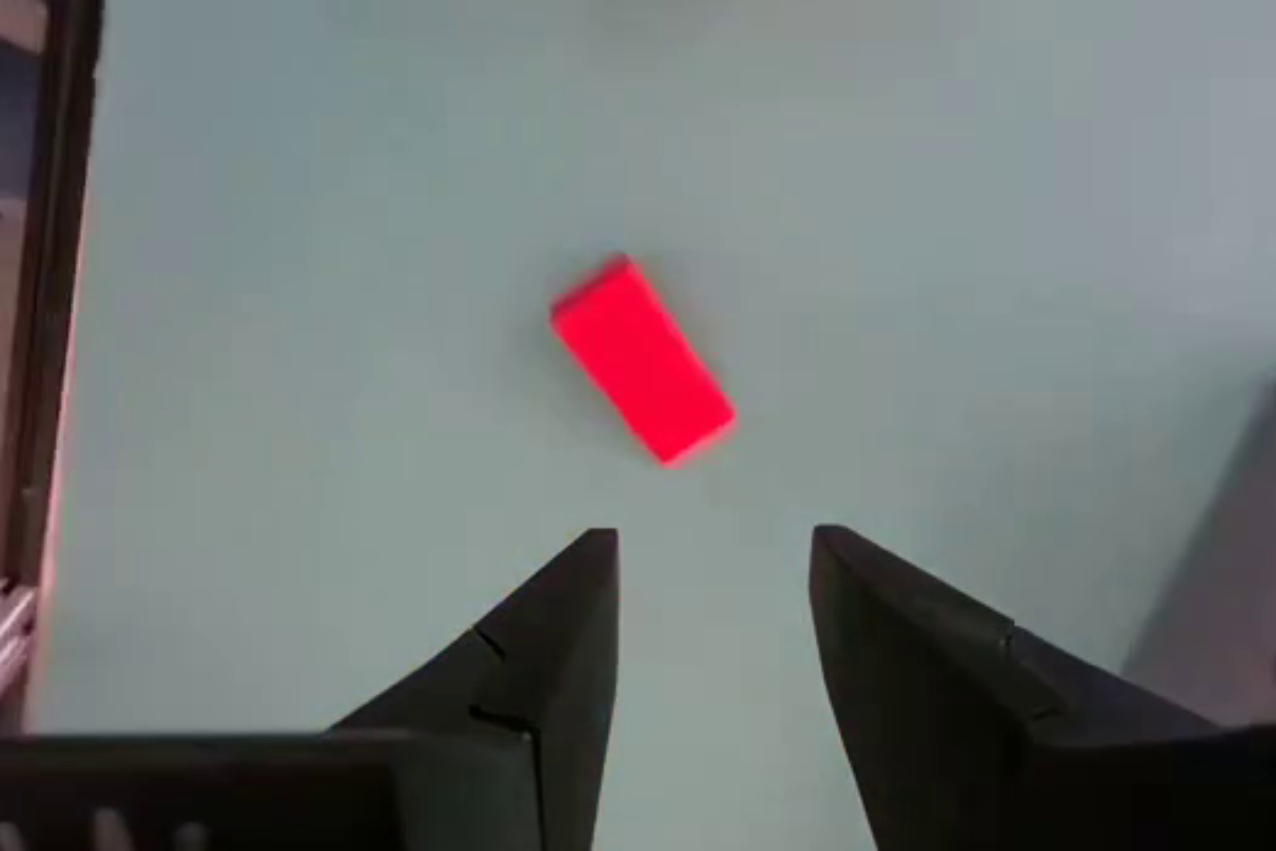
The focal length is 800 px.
how long is the red block at (x=617, y=328)
1. 2.9 centimetres 2. 6.0 centimetres
=> 2.
Tell me how wide the red block at (x=617, y=328) is. [cm]
=> 2.8 centimetres
